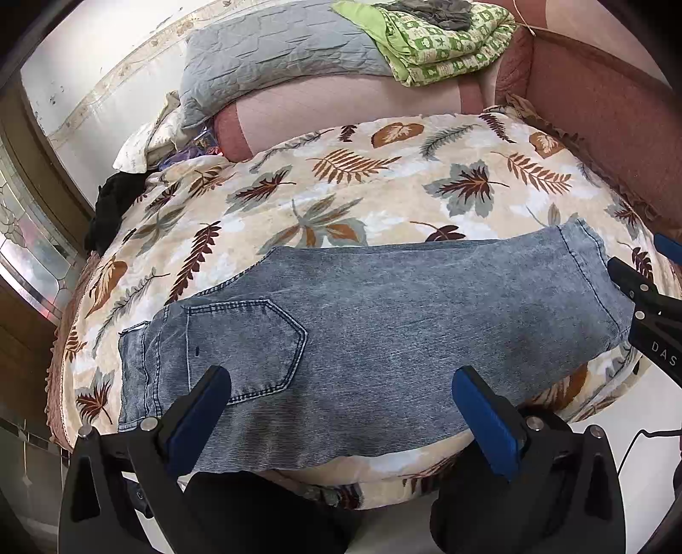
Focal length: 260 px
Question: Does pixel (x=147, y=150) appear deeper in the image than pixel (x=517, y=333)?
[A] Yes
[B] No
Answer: A

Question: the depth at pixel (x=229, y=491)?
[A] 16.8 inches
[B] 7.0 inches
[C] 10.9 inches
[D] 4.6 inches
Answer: B

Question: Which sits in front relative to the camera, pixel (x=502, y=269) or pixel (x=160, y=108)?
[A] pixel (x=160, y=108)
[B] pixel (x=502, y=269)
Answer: B

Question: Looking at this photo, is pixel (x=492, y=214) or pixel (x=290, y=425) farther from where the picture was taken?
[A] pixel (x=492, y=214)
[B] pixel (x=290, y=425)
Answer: A

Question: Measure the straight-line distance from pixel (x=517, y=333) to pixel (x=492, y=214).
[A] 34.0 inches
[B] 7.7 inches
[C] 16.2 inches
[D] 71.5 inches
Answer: B

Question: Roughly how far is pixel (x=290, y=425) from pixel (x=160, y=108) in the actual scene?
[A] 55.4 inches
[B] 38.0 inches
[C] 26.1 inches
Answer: B

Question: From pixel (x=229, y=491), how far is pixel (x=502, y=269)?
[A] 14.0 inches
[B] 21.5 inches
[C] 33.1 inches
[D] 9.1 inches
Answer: A

